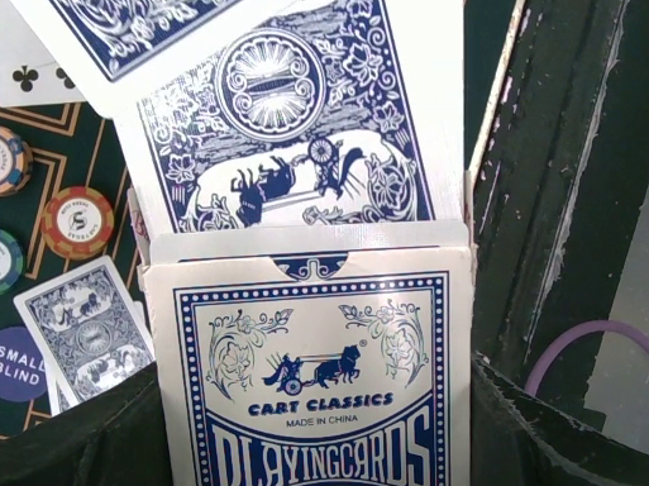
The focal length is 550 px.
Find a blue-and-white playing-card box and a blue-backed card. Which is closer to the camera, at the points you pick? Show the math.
Blue-and-white playing-card box: at (313, 343), depth ≈ 10.9 cm
Blue-backed card: at (85, 324), depth ≈ 33.7 cm
Depths: 10.9 < 33.7
Closer: blue-and-white playing-card box
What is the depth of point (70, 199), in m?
0.319
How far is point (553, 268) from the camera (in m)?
0.358
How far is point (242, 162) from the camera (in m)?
0.106
